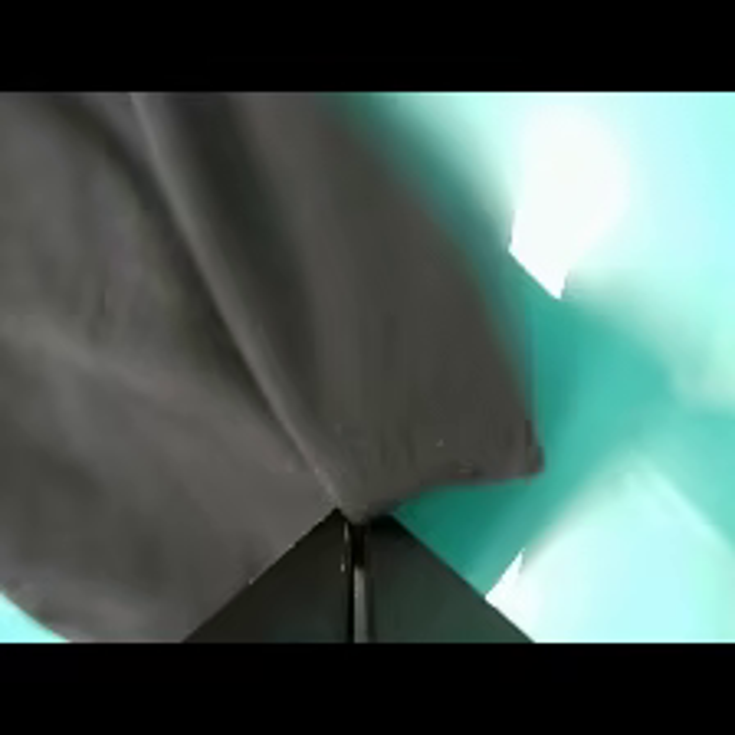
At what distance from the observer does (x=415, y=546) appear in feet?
0.459

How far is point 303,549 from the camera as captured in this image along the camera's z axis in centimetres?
13.8

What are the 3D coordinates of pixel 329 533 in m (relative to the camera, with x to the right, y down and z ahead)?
(0.002, 0.024, 0.146)

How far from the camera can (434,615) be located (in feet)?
0.365

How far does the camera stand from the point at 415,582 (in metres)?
0.123

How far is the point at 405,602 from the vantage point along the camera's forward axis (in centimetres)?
11.7

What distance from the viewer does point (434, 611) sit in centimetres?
11.2

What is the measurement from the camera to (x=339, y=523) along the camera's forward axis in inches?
5.98

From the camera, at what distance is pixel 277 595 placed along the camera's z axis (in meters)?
0.118

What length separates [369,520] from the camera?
0.155m
